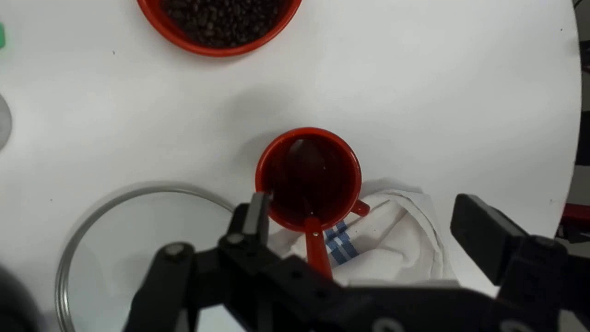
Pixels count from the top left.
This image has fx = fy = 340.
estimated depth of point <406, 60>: 36.6 cm.
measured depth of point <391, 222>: 36.6 cm.
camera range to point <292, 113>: 37.0 cm.
